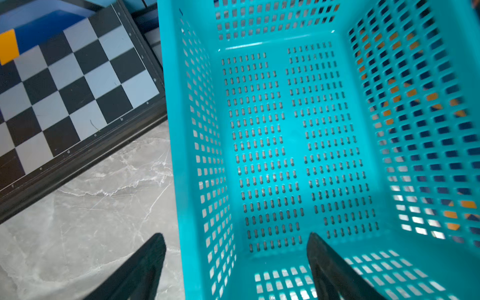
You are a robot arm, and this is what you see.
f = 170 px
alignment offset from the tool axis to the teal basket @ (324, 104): right 124 mm, up 31 mm
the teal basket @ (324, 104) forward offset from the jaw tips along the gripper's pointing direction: 176 mm
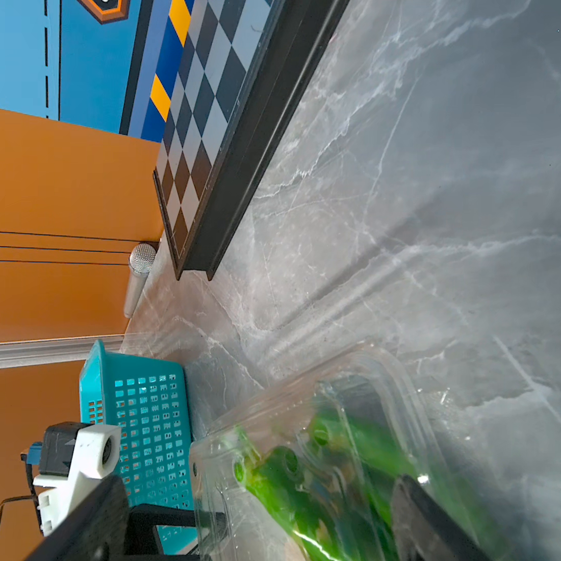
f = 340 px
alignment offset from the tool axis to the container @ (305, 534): right 25 mm, down 94 mm
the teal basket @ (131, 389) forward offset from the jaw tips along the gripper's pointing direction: 253 mm
